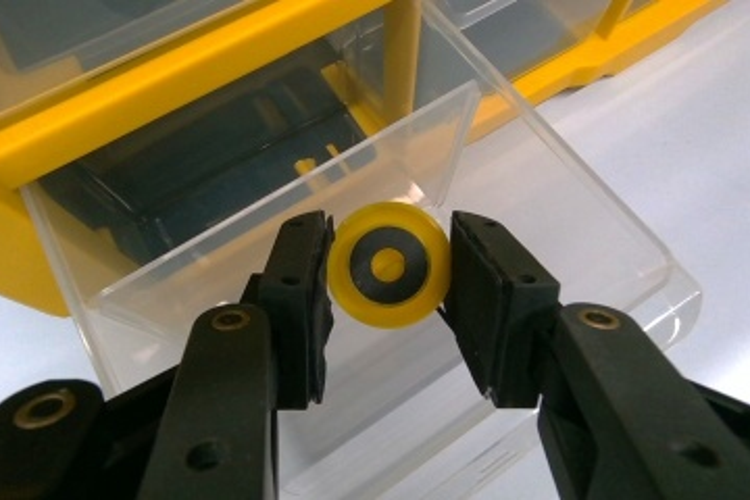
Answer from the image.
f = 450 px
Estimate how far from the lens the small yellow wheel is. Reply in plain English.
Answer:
The small yellow wheel sits about 0.09 metres away.
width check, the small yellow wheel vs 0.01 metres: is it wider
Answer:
yep
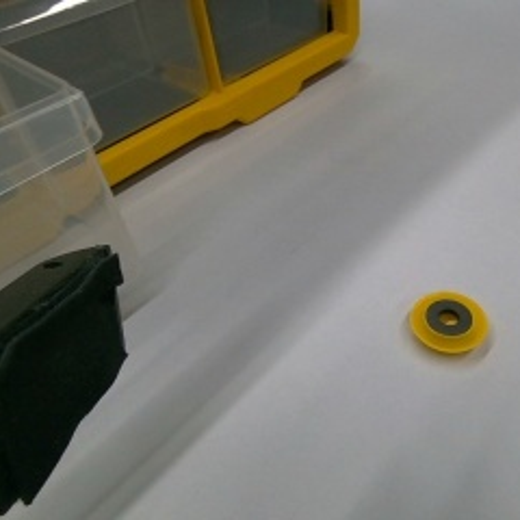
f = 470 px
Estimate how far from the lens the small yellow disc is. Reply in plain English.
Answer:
The small yellow disc sits about 0.18 metres away.
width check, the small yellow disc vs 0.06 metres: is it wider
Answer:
nope
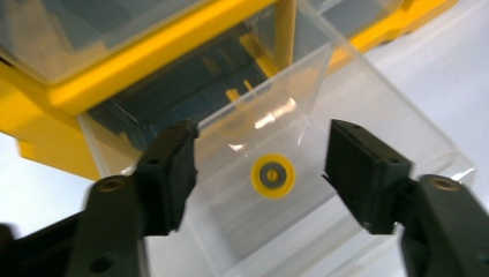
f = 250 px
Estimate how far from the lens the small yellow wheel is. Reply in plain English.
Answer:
The small yellow wheel sits about 0.17 metres away.
